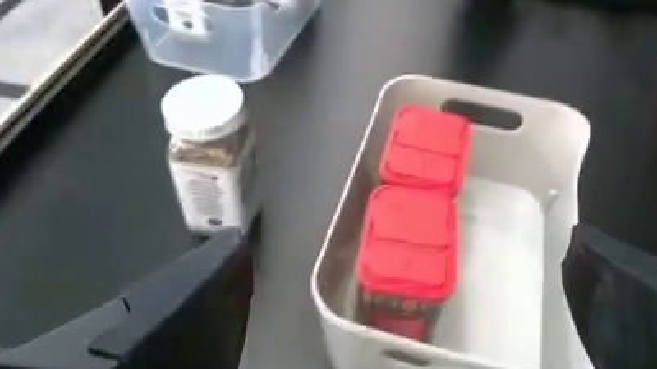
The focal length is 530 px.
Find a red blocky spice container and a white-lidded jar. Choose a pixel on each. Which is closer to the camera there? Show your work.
Red blocky spice container: pixel (409, 238), depth ≈ 26.8 cm
White-lidded jar: pixel (201, 105), depth ≈ 29.7 cm
Comparison: 26.8 < 29.7
Closer: red blocky spice container
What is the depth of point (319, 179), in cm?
41.2
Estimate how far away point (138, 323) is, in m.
0.066
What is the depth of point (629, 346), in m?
0.083
